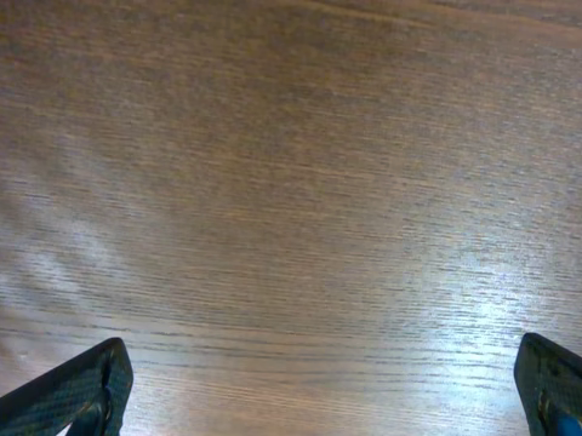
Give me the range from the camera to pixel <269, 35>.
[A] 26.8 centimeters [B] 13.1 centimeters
B
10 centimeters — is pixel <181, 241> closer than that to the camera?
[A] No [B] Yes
A
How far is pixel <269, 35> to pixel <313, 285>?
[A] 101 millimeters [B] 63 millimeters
A
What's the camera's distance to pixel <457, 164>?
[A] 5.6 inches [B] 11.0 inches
A
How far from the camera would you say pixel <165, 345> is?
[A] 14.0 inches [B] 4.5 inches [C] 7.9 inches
C
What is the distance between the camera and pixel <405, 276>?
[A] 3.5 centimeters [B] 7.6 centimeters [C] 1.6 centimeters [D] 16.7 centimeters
D
